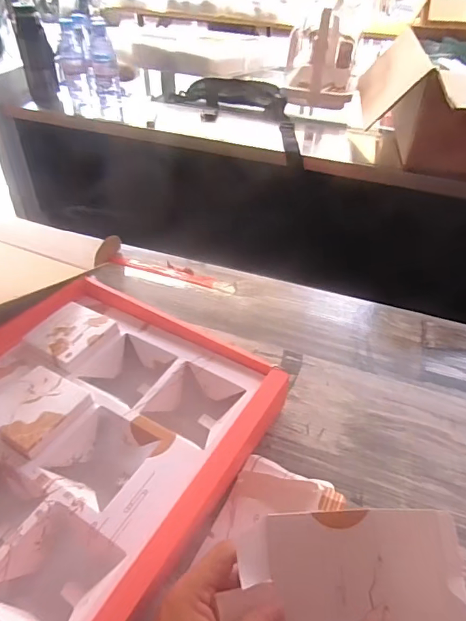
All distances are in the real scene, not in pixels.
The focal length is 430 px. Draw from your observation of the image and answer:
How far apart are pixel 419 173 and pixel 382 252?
255mm

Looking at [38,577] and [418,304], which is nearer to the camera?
[38,577]

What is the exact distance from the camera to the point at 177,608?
0.994ft

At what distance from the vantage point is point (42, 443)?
0.446 meters

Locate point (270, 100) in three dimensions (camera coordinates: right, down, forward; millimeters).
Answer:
(100, -556, 1148)

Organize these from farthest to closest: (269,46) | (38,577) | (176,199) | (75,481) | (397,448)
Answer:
(176,199) > (269,46) > (397,448) > (75,481) > (38,577)

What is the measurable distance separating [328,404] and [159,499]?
244 millimetres

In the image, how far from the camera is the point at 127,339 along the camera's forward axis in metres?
0.577

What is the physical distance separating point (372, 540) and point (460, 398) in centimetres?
29.6

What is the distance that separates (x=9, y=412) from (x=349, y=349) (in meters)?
0.441

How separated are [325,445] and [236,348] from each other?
18.5 centimetres

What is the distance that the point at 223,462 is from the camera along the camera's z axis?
0.419 m

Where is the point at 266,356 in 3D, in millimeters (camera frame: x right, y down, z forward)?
(47, 65, 611)

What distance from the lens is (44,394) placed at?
0.484 metres

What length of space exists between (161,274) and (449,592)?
599 mm

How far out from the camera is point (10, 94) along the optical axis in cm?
117.7

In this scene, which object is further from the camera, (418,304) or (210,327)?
(418,304)

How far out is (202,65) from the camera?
1290 mm

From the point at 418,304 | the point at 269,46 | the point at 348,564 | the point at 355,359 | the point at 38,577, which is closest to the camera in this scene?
the point at 348,564

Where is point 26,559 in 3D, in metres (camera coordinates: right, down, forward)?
(-0.183, 0.221, 0.385)

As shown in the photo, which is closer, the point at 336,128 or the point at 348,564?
the point at 348,564

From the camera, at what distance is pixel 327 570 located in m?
0.342

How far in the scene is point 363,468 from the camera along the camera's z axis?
0.487 metres
